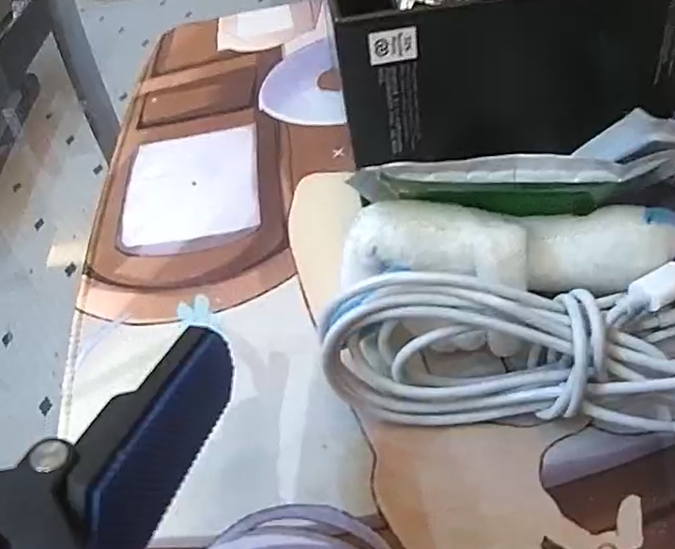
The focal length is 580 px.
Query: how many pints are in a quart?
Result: two pints
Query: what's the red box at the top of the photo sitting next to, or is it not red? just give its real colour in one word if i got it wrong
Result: black
Query: what is distance of the green pouch @ x=498, y=182 to the camera
Answer in inches. Number only.
Result: 5.0
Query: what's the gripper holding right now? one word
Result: nothing
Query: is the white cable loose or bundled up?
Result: bundled up in a coil
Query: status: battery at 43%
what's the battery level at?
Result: the battery is at 43%.
